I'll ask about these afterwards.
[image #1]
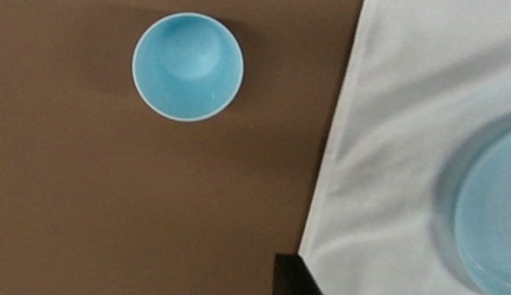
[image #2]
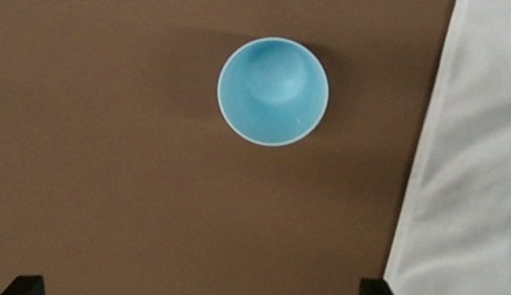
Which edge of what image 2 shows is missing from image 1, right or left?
Left.
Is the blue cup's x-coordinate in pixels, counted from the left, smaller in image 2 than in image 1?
No.
